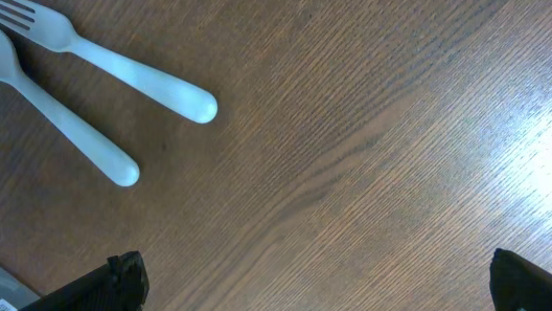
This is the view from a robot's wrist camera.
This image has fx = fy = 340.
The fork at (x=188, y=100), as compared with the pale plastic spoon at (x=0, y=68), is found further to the right in the image.
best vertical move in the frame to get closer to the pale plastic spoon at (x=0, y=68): up
